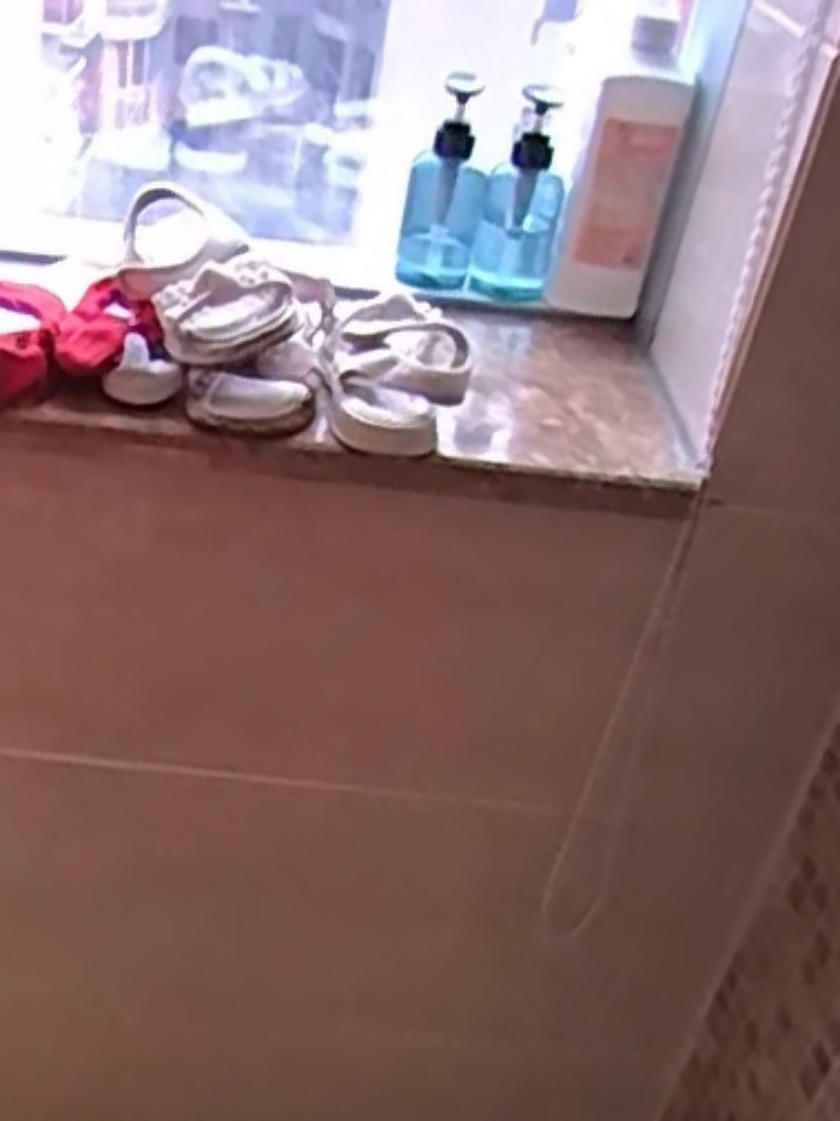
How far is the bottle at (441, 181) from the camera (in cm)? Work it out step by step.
Edge pixels: (466, 71), (429, 290)
Real size ≈ 16.0 cm
Size in pixels = √((466 − 429)² + (290 − 71)²) = 222 px
Focal length ≈ 1280 px
Distance from the camera = focal length × real size ÷ size in pixels = 1280 × 16.0 ÷ 222 = 92.3 cm
